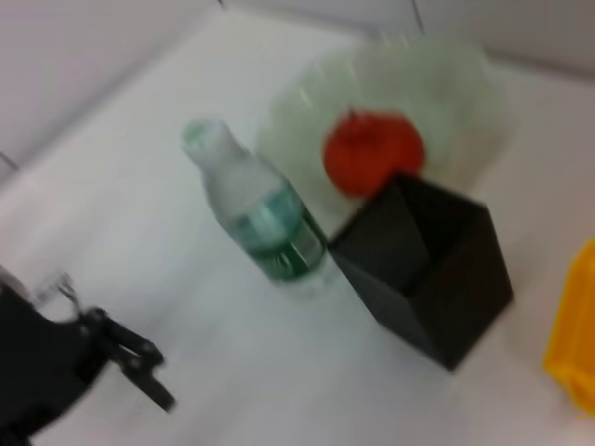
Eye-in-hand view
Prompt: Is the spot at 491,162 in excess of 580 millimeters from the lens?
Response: no

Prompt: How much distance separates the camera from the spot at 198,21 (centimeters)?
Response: Maybe 84.5 centimeters.

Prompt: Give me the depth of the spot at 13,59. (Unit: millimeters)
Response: Depth: 768 millimeters.

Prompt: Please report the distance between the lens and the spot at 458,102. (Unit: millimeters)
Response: The camera is 499 millimeters from the spot at 458,102.

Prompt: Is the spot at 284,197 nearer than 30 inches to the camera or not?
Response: yes

